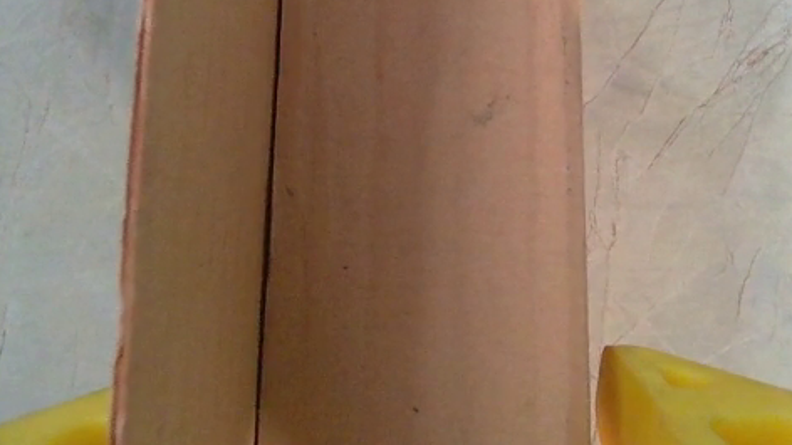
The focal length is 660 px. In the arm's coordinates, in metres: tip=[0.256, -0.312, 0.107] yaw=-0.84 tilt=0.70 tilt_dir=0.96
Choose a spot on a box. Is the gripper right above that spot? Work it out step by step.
Box: pixel (354, 326)
Spot straight below the gripper: (434, 384)
Gap right in the picture ≈ -0.005 m
Gap up in the picture ≈ 0.009 m
Picture right, in the arm's axes = (cos(yaw), sin(yaw)) = (cos(-0.84), sin(-0.84)) = (0.667, -0.745)
Picture up, in the arm's axes = (-sin(yaw), cos(yaw)) = (0.745, 0.667)
Move = gap right × picture right + gap up × picture up = -0.005 × (0.667, -0.745) + 0.009 × (0.745, 0.667) = (0.003, 0.010) m
New position = tip + move = (0.256, -0.312) + (0.003, 0.010) = (0.259, -0.302) m
Length of the move = √(0.003² + 0.010²) = 0.010 m
Lined up (within 0.02 m)? 0.010 < 0.02, so yes
